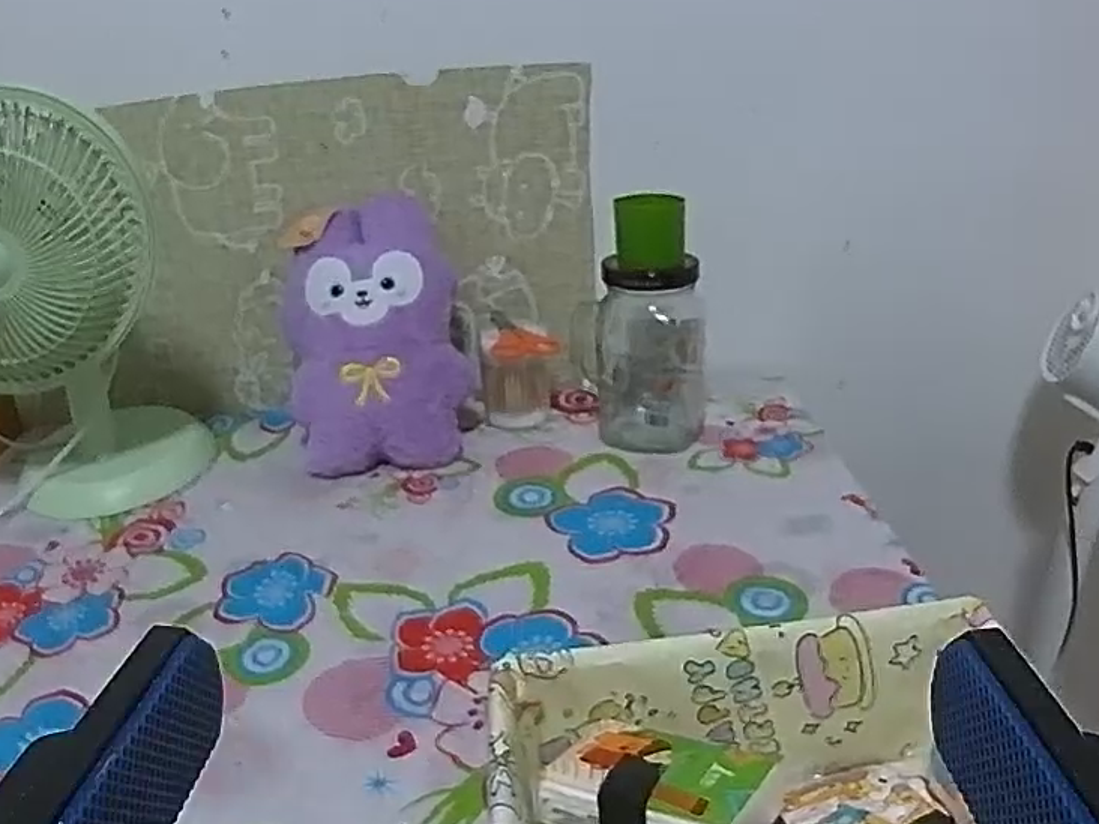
Input: If I drag the purple plush toy straight away from the green desk fan, which way does it move in the image, left or right?
Output: right
Input: If the robot grabbed the purple plush toy when it meant to grab the green desk fan, did it err to the right or left?
Output: right
Input: Which side of the yellow patterned fabric box at (818, 698) would you tap to send it toward the middle of the picture, left or right?
Output: right
